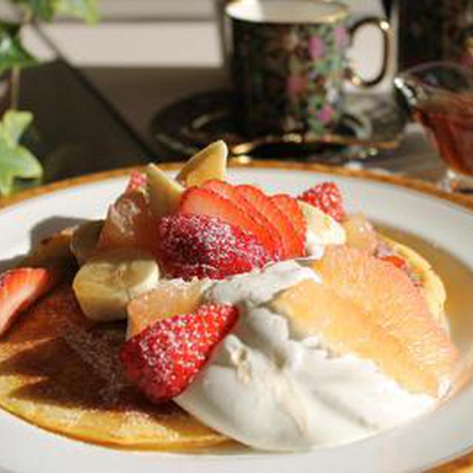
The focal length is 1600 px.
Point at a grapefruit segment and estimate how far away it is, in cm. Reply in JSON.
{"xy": [372, 318], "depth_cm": 55.8}
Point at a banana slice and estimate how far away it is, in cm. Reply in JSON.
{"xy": [114, 282], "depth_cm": 59.1}
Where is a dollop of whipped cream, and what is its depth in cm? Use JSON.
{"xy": [287, 377], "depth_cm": 53.0}
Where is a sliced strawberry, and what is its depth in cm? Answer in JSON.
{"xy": [175, 349], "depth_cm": 53.4}
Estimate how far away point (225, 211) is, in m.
0.596
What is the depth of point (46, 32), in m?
1.125
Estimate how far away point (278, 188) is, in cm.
70.7
